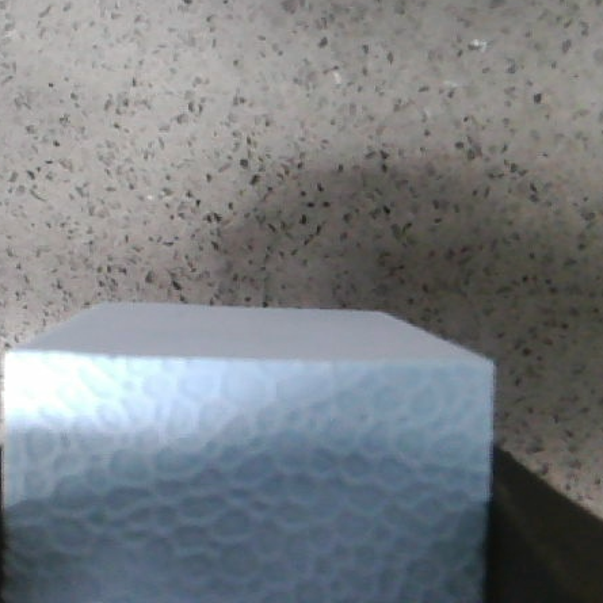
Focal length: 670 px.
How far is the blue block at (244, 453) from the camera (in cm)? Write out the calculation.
Actual span ≈ 6.1 cm
Edge pixels: (4, 453), (489, 453)
Span in the image = 489 - 4 = 485 px
Distance from the camera = focal length × actual span / span in the image = 670 × 6.1 / 485 = 8.4 cm
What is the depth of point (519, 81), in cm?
16.8
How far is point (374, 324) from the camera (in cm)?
12.1
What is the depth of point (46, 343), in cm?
8.7
